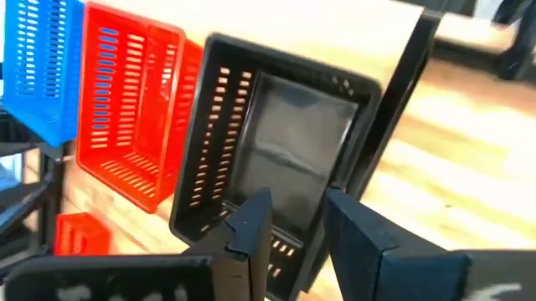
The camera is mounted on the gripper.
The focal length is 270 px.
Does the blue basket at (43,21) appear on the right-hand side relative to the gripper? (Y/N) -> N
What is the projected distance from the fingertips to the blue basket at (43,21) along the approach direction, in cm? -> 27.3 cm
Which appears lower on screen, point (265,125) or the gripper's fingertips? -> the gripper's fingertips
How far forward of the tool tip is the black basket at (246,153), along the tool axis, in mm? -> 131 mm
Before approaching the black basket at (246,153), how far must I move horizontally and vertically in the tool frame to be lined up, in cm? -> left by 3.4 cm / down by 3.1 cm
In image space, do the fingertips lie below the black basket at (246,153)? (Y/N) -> Y
